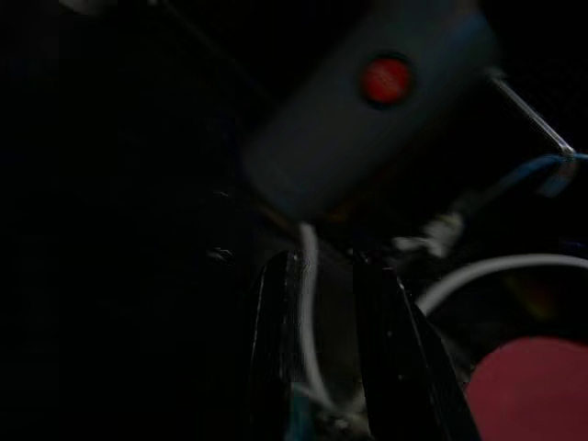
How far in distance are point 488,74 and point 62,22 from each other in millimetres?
349

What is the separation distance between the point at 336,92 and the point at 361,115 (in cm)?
3.2

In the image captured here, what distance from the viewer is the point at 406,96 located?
1.025 ft

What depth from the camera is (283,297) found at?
0.083 metres

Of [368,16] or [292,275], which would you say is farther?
[368,16]

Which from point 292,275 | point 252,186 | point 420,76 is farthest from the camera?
point 252,186

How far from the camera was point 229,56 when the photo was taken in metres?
0.426

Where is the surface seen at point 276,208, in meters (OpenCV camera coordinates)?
(-0.020, -0.008, 0.378)

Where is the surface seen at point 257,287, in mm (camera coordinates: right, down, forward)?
(-9, 16, 86)

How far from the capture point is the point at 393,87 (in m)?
0.311

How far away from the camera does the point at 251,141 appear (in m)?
0.414

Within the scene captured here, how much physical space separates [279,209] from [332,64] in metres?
0.145

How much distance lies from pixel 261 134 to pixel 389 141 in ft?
0.449

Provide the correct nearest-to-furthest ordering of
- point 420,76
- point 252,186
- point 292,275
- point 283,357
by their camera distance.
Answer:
point 283,357 → point 292,275 → point 420,76 → point 252,186

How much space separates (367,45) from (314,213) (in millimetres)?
166

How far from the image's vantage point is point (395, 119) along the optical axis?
32.4cm

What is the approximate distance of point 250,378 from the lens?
0.214ft

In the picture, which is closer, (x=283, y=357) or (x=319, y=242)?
(x=283, y=357)

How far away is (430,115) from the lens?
323 mm

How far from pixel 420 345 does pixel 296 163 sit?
0.304m

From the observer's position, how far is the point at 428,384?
0.064 metres

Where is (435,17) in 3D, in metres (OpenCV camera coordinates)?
(0.108, -0.154, 0.292)

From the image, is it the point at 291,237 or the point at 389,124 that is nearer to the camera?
the point at 389,124
